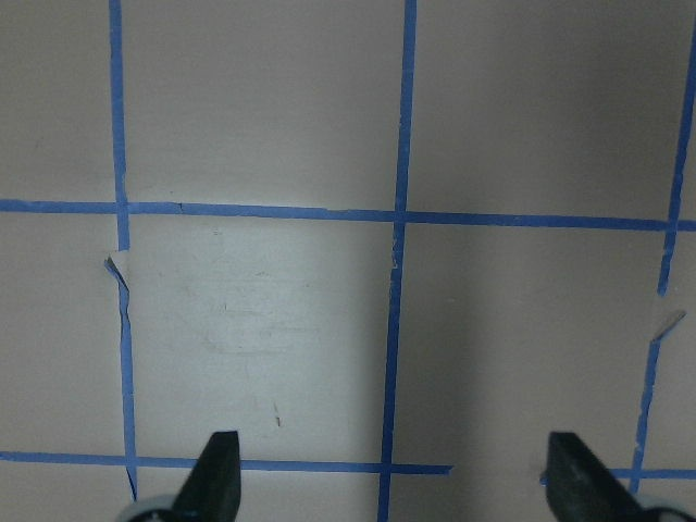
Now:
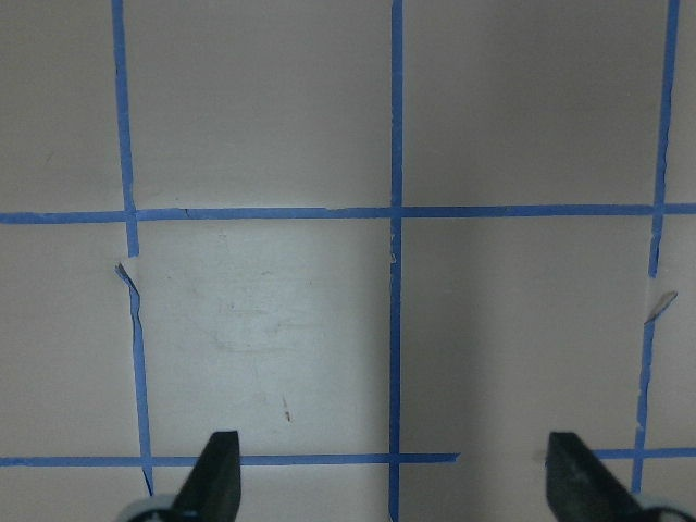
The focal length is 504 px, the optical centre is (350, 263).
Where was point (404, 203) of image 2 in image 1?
[408, 208]
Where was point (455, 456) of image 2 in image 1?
[448, 468]
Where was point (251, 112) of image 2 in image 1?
[253, 105]
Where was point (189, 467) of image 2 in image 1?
[179, 467]
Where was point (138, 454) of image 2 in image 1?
[122, 453]
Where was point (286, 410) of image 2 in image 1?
[277, 415]
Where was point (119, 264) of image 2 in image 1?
[108, 258]
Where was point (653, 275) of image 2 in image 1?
[661, 293]
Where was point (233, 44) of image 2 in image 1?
[236, 31]
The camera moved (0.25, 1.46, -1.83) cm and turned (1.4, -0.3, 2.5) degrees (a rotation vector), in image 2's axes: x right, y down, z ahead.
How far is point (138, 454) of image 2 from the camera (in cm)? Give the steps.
In image 1: (122, 453)
Lens distortion: small
Corrected for the turn = (122, 453) rotated by (-1.4, 0.3, -2.5) degrees = (132, 477)
Disparity in y = 477 − 454 = 23 px
Pixels from centre = 477 − 263 = 214 px
Depth = (focal length × move down − pixels from centre × move ahead) ÷ disparity = (504 × 1.46 − 214 × (-1.83)) ÷ 23 = (735.84 − (-391.62)) ÷ 23 = 1127.46 ÷ 23 = 49.0 cm
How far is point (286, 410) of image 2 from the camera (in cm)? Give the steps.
In image 1: (277, 415)
Lens distortion: small
Corrected for the turn = (277, 415) rotated by (-1.4, 0.3, -2.5) degrees = (286, 431)
Disparity in y = 431 − 410 = 21 px
Pixels from centre = 431 − 263 = 168 px
Depth = (focal length × move down − pixels from centre × move ahead) ÷ disparity = (504 × 1.46 − 168 × (-1.83)) ÷ 21 = (735.84 − (-307.44)) ÷ 21 = 1043.28 ÷ 21 = 49.7 cm
